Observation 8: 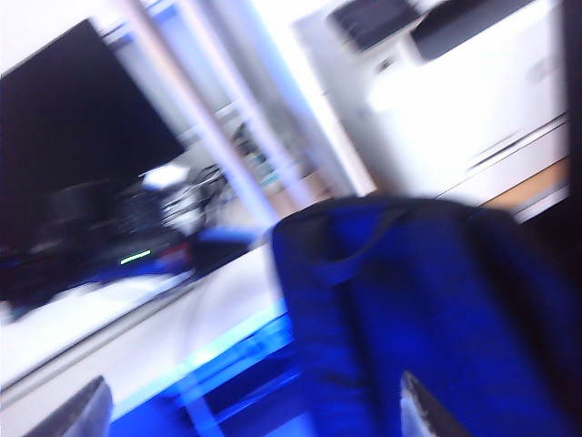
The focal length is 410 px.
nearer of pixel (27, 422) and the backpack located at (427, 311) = The backpack located at (427, 311).
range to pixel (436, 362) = 40.3 cm.
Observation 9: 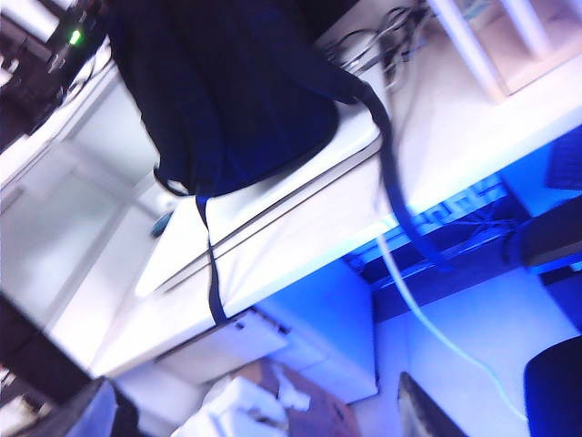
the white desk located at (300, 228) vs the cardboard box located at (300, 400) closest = The white desk.
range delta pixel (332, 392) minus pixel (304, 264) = 59.6 cm.
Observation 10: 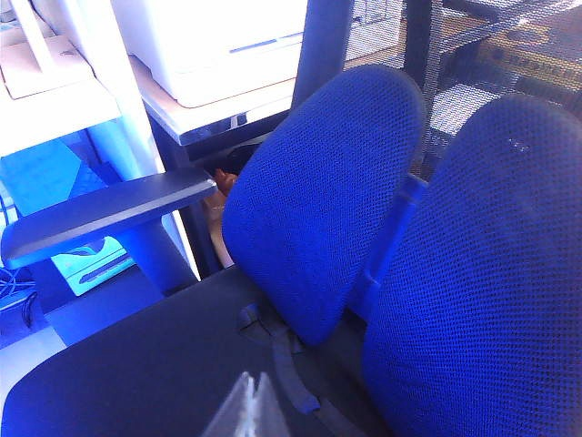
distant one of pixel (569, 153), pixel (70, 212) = Pixel (70, 212).
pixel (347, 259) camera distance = 41.9 cm.
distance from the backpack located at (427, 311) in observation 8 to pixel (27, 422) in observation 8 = 66.4 cm.
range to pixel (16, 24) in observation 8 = 80.3 cm.
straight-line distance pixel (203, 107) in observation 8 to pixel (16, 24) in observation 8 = 55.4 cm.
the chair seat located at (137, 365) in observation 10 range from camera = 53.1 cm.
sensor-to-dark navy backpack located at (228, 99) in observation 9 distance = 64.7 cm.
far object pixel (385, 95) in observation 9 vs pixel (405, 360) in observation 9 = Pixel (405, 360) in observation 9.
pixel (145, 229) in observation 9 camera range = 144.0 cm.
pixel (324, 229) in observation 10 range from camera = 42.7 cm.
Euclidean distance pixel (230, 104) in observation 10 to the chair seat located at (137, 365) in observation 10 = 37.6 cm.
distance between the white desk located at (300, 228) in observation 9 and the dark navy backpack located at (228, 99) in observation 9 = 24.6 cm.
